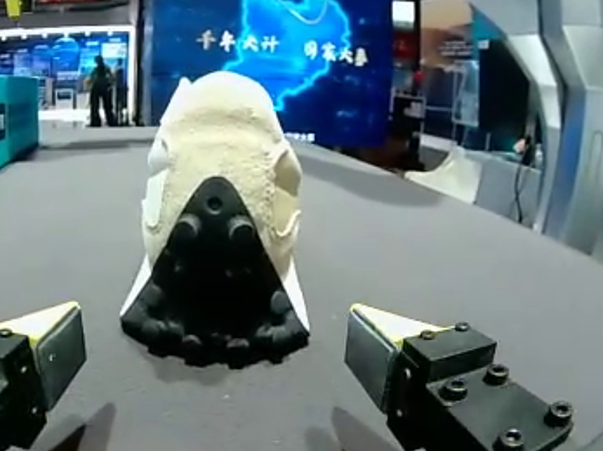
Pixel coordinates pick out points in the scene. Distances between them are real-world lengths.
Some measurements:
range the spot at pixel (266, 177) to the spot at pixel (358, 82): 2.929 metres.
front-most of the spot at pixel (336, 226), the spot at pixel (395, 361): The spot at pixel (395, 361).
depth at the spot at pixel (211, 443): 0.114 metres.
measured distance the spot at pixel (395, 361) to the spot at pixel (336, 226): 0.249 metres.
depth to the spot at pixel (188, 375): 0.145 metres.
sensor-to-spot at pixel (266, 177) distance: 0.137 metres.
